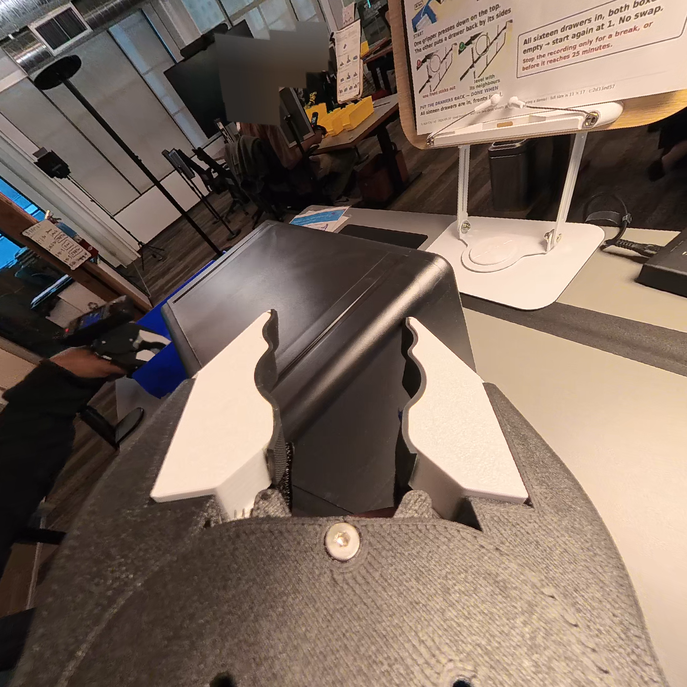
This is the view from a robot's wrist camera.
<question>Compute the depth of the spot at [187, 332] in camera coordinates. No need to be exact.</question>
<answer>24 centimeters.</answer>
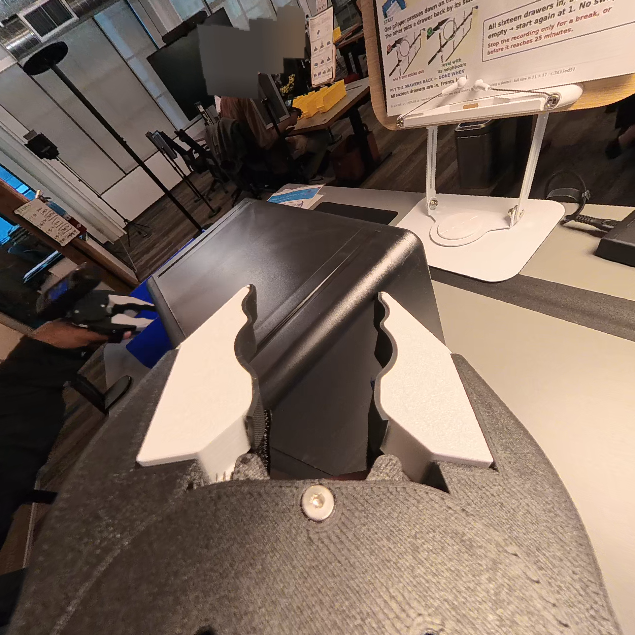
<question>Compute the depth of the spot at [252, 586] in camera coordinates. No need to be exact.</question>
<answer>4 centimeters.</answer>
